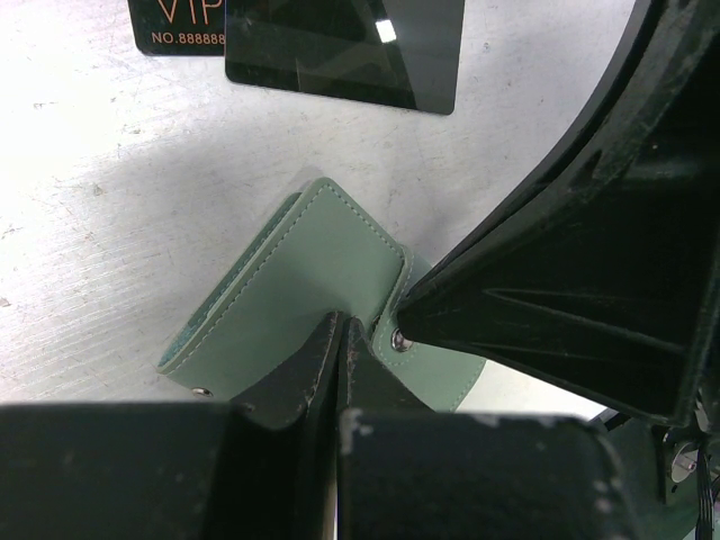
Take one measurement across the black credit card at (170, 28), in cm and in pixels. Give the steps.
True size ≈ 2.4 cm
Edges: (133, 28), (223, 28)
Size in the image = 223 - 133 = 90 px
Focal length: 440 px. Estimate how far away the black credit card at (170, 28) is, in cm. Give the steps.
Distance = focal length × true size / size in the image = 440 × 2.4 / 90 = 11.7 cm
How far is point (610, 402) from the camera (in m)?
0.109
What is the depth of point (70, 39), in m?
0.115
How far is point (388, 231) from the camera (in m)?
0.169
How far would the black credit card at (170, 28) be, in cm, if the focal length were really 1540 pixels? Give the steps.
Distance = focal length × true size / size in the image = 1540 × 2.4 / 90 = 41.1 cm
